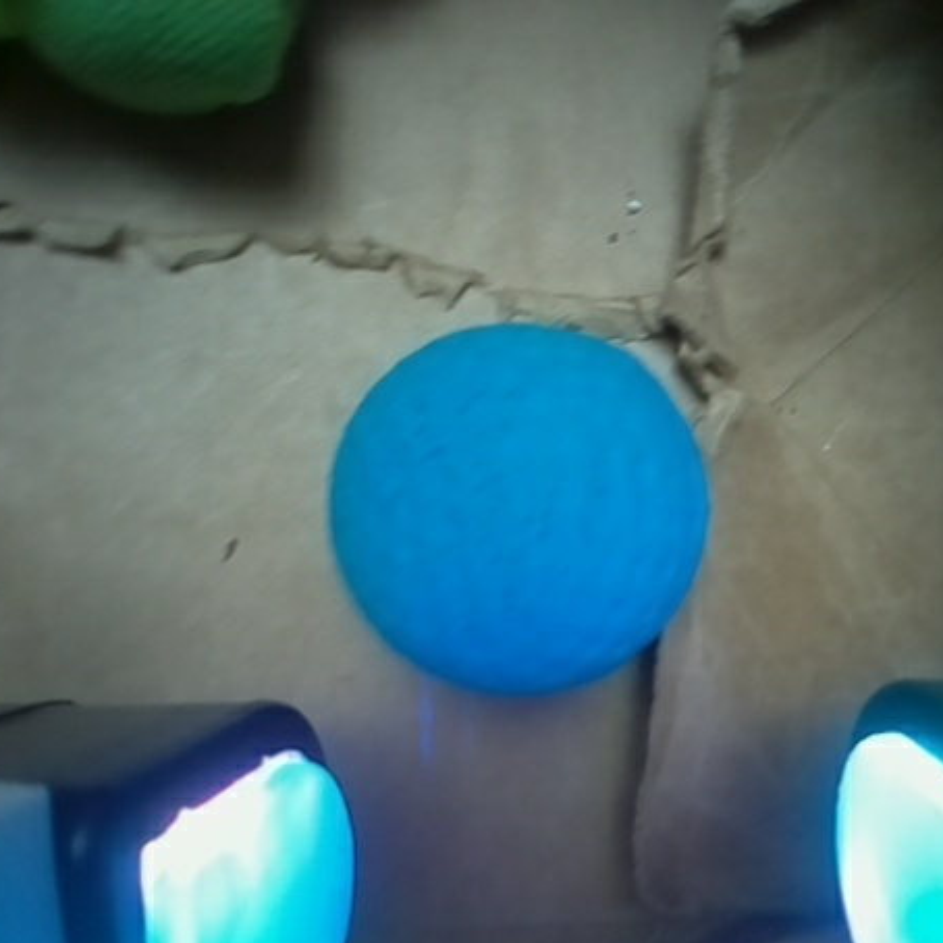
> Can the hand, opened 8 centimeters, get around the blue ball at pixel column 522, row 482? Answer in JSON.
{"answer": true}
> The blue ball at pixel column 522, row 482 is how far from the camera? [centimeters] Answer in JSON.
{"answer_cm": 5.8}
